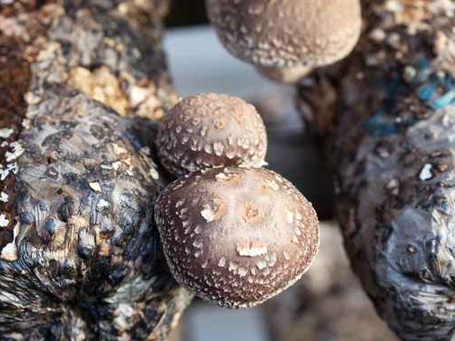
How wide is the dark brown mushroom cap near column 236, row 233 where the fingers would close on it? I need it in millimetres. 47
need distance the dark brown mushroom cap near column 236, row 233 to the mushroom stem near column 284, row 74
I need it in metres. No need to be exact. 0.10
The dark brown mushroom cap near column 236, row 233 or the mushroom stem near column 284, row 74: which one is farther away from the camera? mushroom stem
